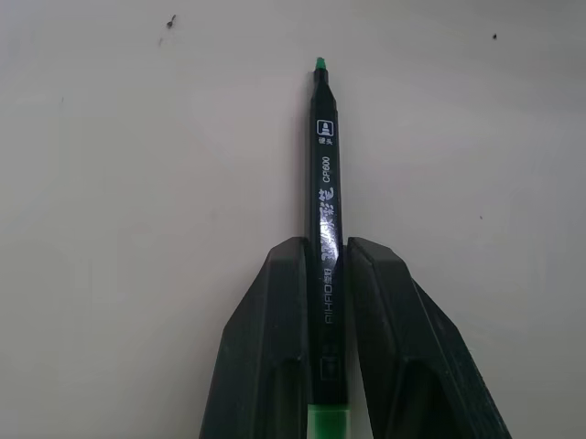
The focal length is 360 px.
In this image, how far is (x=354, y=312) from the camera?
0.087 meters

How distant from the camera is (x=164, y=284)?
99mm

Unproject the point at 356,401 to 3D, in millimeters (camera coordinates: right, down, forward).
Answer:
(16, 46, 90)

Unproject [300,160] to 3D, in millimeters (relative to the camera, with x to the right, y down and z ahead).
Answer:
(2, -19, 113)

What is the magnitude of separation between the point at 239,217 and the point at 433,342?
64 millimetres

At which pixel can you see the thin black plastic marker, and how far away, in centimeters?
(324, 220), 9.7 centimeters

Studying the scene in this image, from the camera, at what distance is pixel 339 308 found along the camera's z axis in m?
0.090

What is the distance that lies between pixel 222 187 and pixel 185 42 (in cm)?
6.0

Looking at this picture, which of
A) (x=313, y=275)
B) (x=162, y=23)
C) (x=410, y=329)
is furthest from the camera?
(x=162, y=23)

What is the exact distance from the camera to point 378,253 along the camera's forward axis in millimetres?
84

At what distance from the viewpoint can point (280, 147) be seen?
114mm

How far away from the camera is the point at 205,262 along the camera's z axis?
0.334 feet

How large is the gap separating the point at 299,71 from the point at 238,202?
52 millimetres

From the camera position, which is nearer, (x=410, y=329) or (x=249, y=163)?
(x=410, y=329)

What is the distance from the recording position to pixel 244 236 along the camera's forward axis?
0.344 ft

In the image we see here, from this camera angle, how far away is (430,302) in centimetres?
7.0

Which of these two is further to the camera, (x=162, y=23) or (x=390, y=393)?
(x=162, y=23)
